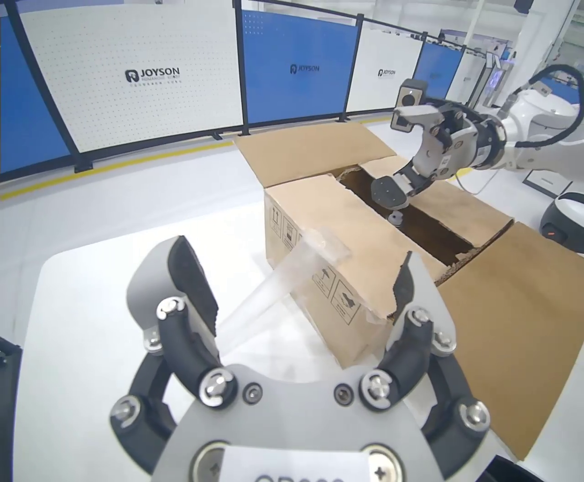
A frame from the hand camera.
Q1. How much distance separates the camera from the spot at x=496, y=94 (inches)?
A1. 180.2 inches.

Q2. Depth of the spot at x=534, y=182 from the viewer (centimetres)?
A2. 214.0 centimetres.

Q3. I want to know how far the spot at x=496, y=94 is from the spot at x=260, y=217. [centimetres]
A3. 704.0 centimetres.

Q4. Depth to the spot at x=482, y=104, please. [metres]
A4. 4.606 metres.

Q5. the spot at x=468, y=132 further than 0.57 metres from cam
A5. No.

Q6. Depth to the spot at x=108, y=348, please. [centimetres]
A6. 29.1 centimetres.

